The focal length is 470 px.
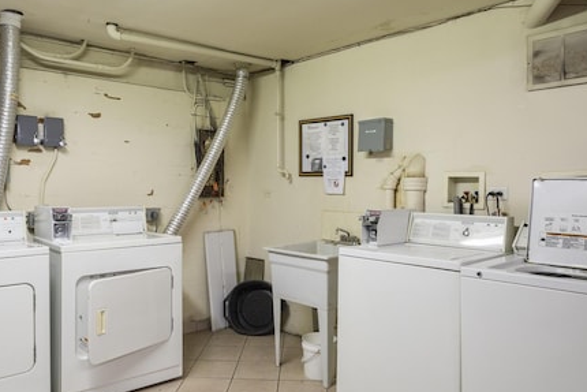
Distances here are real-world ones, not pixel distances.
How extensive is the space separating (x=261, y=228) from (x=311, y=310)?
92 centimetres

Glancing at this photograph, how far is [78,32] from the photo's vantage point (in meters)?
3.12

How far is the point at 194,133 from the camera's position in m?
4.00

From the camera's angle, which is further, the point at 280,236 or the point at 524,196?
the point at 280,236

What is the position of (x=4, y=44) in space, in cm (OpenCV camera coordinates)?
(-175, -92, 276)

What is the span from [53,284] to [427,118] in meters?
2.46

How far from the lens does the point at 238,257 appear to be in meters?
4.36

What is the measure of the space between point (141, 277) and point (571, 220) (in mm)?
2246

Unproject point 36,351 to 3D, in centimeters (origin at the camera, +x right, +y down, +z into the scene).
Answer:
(-137, 82, 245)

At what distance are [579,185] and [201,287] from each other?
2.99 metres

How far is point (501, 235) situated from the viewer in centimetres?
244

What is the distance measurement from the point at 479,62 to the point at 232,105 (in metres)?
1.90

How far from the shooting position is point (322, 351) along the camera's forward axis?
114 inches

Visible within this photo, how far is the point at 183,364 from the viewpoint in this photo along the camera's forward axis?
3.27 m

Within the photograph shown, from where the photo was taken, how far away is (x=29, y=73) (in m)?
3.12

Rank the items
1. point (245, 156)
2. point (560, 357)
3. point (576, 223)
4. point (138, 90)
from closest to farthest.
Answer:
point (560, 357), point (576, 223), point (138, 90), point (245, 156)

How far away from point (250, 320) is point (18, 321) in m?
2.01

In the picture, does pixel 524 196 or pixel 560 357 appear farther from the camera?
pixel 524 196

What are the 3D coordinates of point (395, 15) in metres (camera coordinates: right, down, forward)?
(0.61, -1.09, 2.84)

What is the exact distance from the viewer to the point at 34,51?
9.98ft

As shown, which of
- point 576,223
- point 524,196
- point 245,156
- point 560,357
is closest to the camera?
point 560,357

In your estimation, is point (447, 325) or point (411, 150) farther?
point (411, 150)

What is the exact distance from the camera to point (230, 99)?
12.9 feet
